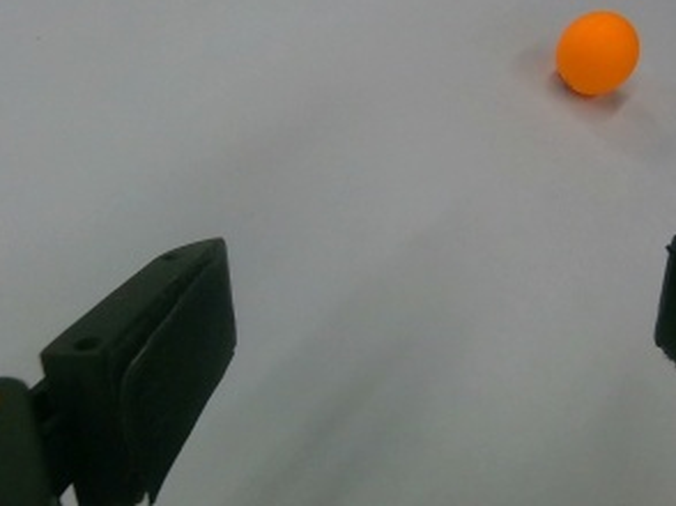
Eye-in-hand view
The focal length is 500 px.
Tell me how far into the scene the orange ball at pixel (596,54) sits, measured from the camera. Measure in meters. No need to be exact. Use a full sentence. The orange ball at pixel (596,54) sits 0.24 meters from the camera.
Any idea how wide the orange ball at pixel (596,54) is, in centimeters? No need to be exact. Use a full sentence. To fit around the orange ball at pixel (596,54), the fingers should spread 4 centimeters.
